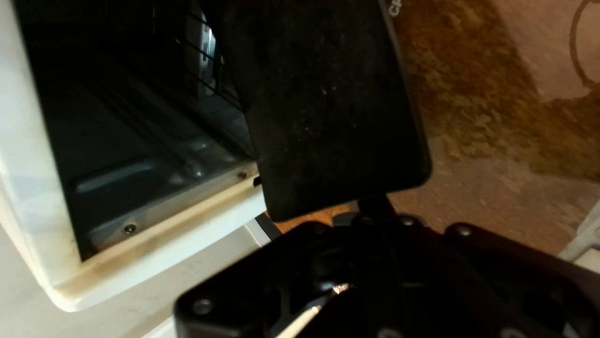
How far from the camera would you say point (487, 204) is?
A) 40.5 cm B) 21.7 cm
B)
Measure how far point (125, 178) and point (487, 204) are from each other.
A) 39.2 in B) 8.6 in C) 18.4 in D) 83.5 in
B)
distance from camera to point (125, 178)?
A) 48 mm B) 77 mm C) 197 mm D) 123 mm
C)
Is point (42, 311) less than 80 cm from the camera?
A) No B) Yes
A)
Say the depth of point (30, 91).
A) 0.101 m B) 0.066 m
A)
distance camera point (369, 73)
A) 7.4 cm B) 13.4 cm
B)
